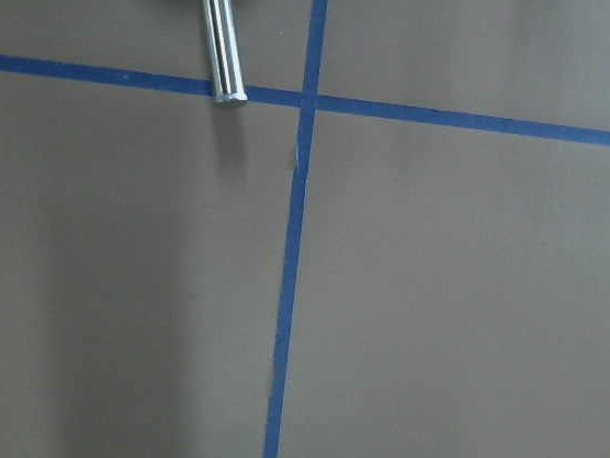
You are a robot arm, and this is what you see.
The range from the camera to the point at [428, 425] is 36.3 cm.
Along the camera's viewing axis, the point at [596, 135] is 35.2 cm out.
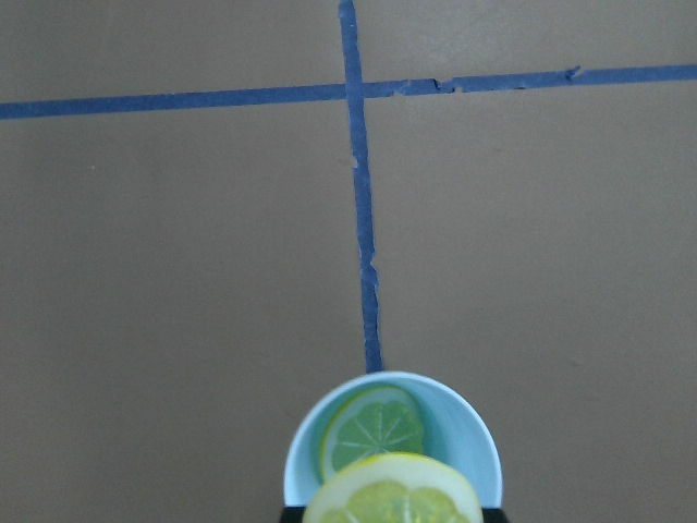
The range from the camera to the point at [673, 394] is 26.8 cm.
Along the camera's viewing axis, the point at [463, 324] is 27.2 cm out.
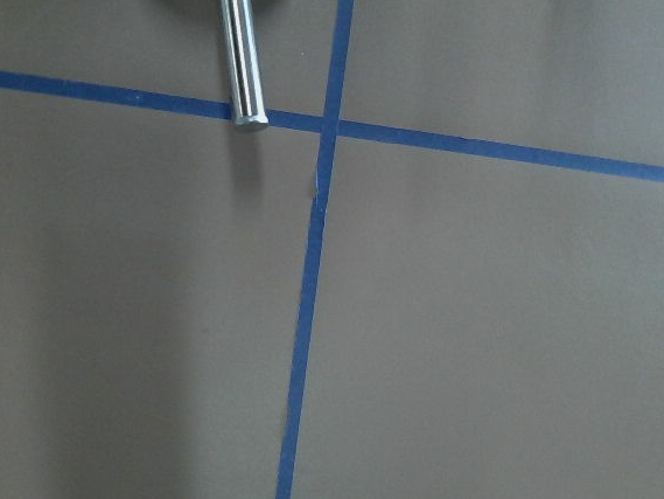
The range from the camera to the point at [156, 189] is 33.2 cm.
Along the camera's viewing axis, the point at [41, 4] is 31.8 cm out.
